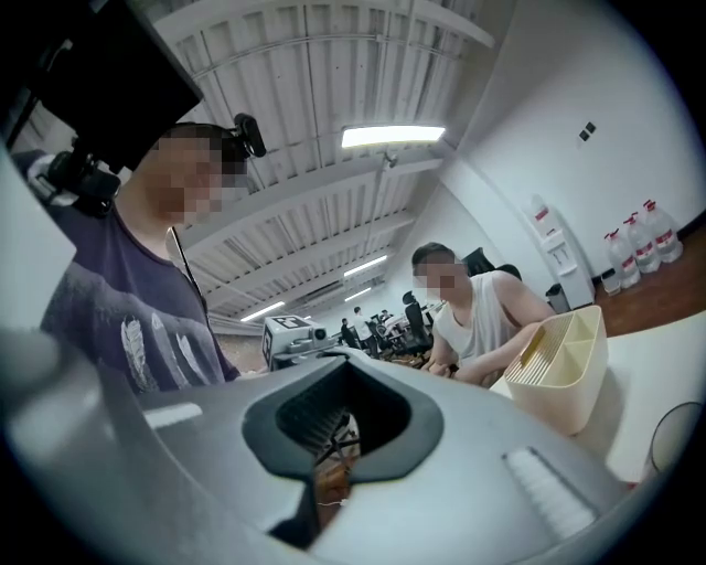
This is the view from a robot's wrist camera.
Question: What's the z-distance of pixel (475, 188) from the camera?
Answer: 184 centimetres.

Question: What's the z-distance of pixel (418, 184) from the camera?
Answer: 284 centimetres.

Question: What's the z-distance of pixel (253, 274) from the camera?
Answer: 276 centimetres.

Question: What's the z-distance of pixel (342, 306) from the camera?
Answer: 529 centimetres.

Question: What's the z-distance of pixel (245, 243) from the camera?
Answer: 219 centimetres.

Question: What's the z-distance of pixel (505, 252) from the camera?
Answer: 183 centimetres.

